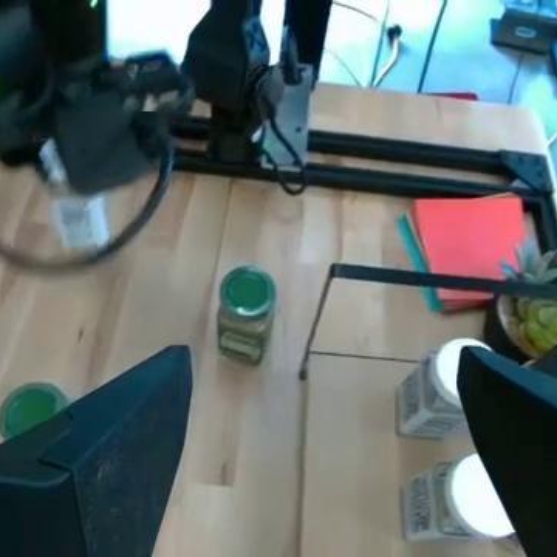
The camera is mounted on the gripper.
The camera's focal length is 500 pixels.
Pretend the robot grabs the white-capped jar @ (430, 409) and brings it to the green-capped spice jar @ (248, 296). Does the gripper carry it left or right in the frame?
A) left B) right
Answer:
A
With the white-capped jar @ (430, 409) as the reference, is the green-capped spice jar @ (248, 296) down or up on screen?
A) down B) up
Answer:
B
